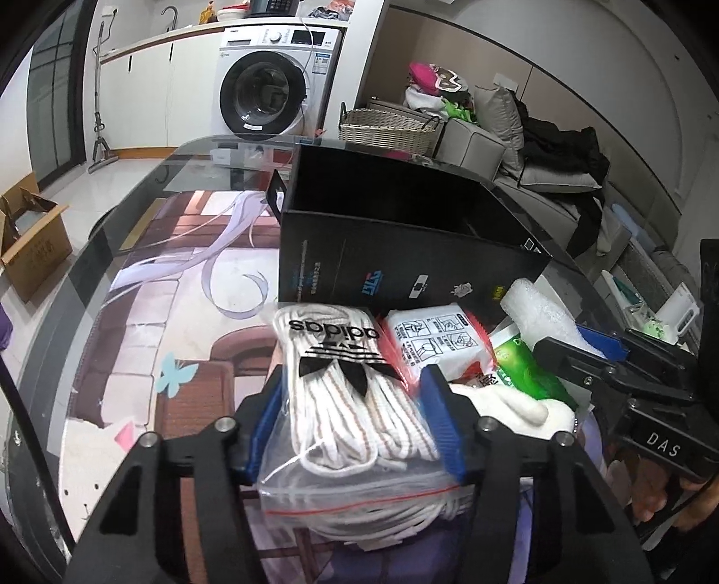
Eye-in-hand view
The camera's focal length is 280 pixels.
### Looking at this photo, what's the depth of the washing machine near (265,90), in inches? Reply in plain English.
The washing machine near (265,90) has a depth from the camera of 40.7 inches.

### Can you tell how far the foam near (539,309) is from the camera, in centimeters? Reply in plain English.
The camera sees the foam near (539,309) at a depth of 14.1 centimeters.

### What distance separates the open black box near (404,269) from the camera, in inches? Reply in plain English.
From the lens, the open black box near (404,269) is about 6.0 inches away.

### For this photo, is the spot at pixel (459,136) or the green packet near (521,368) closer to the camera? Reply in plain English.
Comparing the spot at pixel (459,136) with the green packet near (521,368), the nearer to the camera is the green packet near (521,368).

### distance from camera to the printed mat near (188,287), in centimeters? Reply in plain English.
Relative to the camera, the printed mat near (188,287) sits at a depth of 16.3 centimeters.

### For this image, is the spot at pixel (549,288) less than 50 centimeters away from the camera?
Yes

